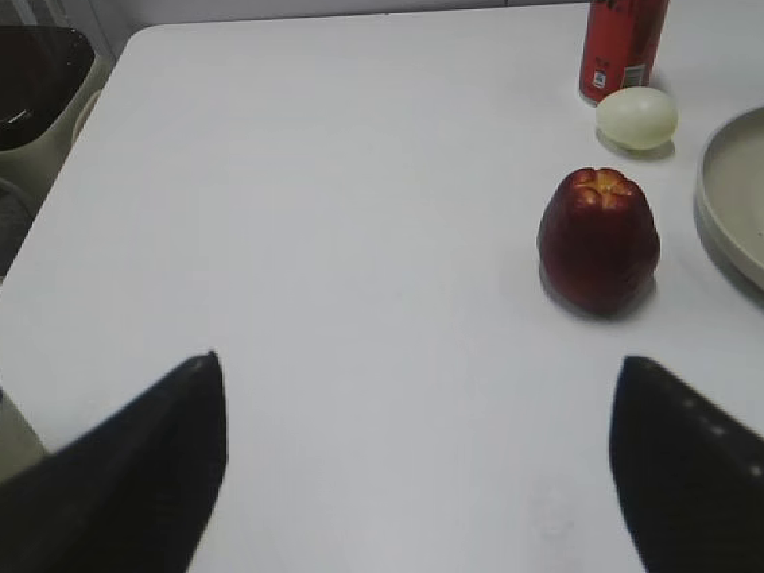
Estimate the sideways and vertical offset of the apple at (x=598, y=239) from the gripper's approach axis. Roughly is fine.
Right: 4 inches, down: 3 inches.

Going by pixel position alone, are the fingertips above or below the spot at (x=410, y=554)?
Above.

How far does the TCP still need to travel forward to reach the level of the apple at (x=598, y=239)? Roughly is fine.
~10 inches.

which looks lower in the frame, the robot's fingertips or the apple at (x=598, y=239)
The robot's fingertips.

